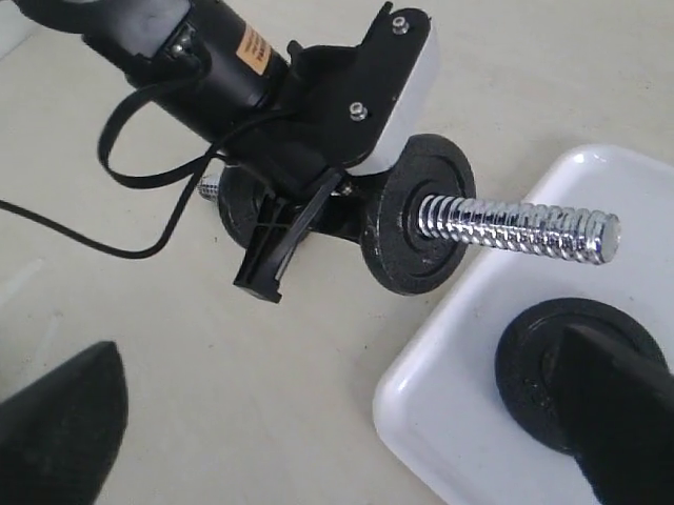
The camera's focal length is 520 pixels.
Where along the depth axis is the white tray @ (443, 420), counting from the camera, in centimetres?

32.7 centimeters

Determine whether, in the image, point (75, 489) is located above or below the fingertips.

below

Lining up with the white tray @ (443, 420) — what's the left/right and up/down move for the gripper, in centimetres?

7.0 centimeters right, 15.4 centimeters down

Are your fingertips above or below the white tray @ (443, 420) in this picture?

above

